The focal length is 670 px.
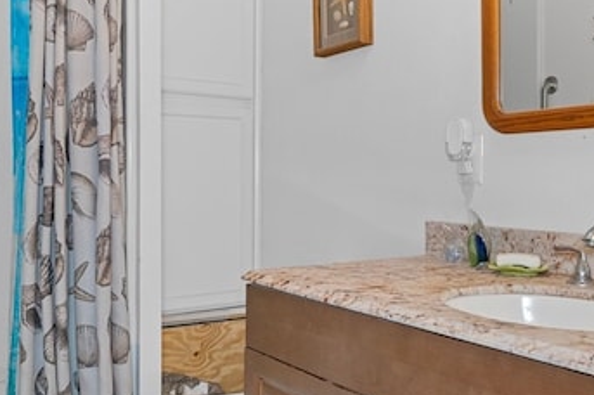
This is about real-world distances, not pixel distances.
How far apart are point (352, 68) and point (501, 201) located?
0.72m

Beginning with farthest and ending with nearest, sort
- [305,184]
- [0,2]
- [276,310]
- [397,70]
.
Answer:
[0,2] → [305,184] → [397,70] → [276,310]

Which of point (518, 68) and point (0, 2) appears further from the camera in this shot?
point (0, 2)

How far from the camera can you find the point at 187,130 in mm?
2399

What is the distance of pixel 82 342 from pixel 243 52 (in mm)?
1157

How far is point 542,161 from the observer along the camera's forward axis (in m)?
1.42

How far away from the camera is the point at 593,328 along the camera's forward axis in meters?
1.11

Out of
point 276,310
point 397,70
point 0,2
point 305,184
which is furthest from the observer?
point 0,2

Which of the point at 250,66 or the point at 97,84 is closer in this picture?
the point at 97,84

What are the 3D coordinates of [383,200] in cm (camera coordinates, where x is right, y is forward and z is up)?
(25, 188, -1)

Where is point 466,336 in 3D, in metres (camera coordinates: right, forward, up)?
(0.22, 0.83, -0.18)

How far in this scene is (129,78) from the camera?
7.06 ft

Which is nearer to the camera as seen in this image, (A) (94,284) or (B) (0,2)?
(A) (94,284)

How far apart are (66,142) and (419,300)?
1.37 metres

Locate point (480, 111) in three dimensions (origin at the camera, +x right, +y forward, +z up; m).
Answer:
(0.44, 1.58, 0.21)

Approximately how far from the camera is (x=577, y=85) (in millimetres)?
1339

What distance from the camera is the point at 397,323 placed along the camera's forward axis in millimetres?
972

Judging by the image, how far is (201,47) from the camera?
2.43m

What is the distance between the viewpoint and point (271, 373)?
4.22ft

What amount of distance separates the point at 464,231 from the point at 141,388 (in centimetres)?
117

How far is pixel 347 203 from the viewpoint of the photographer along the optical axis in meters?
2.04

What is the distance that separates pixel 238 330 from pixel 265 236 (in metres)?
0.36

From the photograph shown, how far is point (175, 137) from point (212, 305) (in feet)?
2.00
